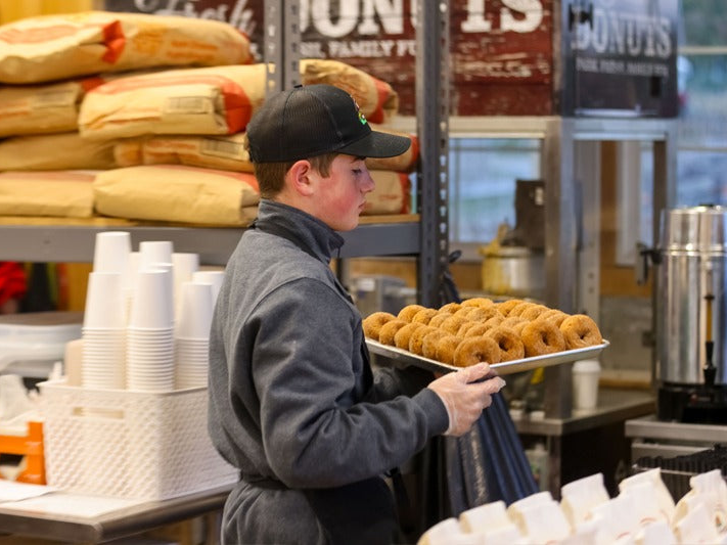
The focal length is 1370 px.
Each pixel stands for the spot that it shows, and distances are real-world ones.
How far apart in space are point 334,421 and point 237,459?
0.32m

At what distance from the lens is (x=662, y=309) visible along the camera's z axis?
456 centimetres

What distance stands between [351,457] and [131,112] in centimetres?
173

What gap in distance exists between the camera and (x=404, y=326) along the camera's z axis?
114 inches

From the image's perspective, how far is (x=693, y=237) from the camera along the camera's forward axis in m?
4.45

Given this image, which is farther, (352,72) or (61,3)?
(61,3)

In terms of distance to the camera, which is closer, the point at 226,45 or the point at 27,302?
the point at 226,45

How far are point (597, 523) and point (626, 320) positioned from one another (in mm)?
3696

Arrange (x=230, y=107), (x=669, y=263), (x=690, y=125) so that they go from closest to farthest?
(x=230, y=107), (x=669, y=263), (x=690, y=125)

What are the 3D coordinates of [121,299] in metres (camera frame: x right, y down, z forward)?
(-0.56, 0.06, 3.19)

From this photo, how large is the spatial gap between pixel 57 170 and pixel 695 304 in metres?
2.07

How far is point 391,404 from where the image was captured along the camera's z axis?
95.4 inches

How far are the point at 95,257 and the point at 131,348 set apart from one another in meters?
0.45

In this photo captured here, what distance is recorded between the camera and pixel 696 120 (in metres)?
6.07

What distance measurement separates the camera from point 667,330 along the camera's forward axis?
14.9ft

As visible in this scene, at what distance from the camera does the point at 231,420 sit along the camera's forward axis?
248cm

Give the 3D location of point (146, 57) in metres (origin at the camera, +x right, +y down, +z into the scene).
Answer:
(-0.62, -0.62, 3.93)

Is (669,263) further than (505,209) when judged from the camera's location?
No

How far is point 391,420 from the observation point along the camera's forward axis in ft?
7.78

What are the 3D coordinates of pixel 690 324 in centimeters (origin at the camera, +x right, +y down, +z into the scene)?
(107, 17, 448)

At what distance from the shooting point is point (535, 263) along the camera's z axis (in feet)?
16.2

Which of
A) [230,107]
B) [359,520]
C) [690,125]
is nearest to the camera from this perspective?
[359,520]

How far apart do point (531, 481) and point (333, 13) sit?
1.92 metres
